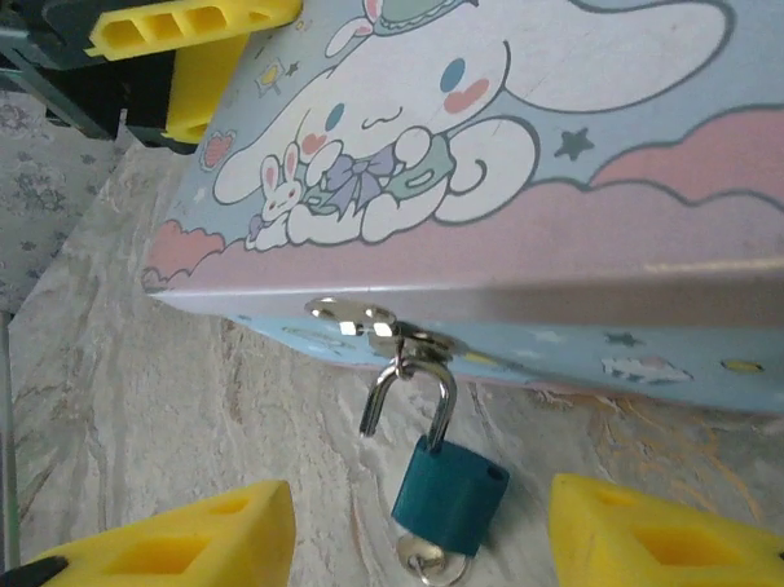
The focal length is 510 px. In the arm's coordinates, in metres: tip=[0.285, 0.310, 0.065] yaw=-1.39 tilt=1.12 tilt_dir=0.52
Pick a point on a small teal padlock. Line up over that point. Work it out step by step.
Small teal padlock: at (453, 490)
Spot straight below the gripper: (533, 534)
Error right in the picture ≈ -0.009 m
Error up in the picture ≈ 0.009 m
Picture right, in the arm's axes = (cos(yaw), sin(yaw)) = (cos(-1.39), sin(-1.39)) = (0.180, -0.984)
Picture up, in the arm's axes = (-sin(yaw), cos(yaw)) = (0.984, 0.180)
Move = error right * picture right + error up * picture up = -0.009 * (0.180, -0.984) + 0.009 * (0.984, 0.180) = (0.007, 0.010) m
Target = tip + move = (0.285, 0.310) + (0.007, 0.010) = (0.292, 0.320) m
Length of the move = sqrt(0.007^2 + 0.010^2) = 0.012 m
Lined up already (within 0.02 m)? 0.012 < 0.02, so yes
